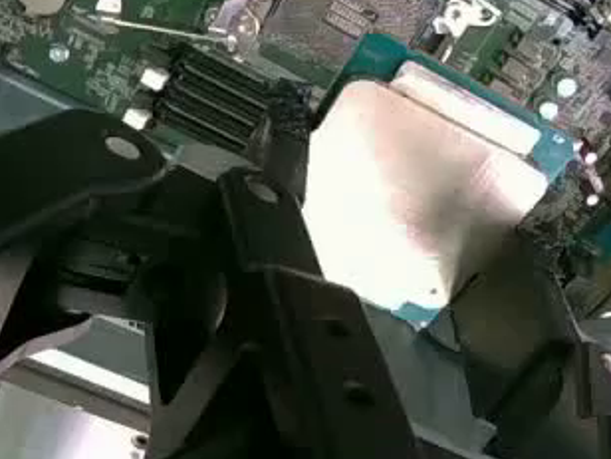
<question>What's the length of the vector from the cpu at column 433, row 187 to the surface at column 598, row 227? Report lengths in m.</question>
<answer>The distance is about 0.250 m.</answer>
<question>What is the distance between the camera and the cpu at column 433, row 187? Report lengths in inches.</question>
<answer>The cpu at column 433, row 187 sits about 5.6 in away.</answer>
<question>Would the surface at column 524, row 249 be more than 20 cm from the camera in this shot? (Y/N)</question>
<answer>N.</answer>
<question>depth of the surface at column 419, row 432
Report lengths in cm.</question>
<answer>Maybe 8.7 cm.</answer>
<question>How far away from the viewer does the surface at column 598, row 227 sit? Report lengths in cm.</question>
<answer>Around 36.6 cm.</answer>
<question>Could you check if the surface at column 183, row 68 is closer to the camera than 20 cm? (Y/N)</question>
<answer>N.</answer>
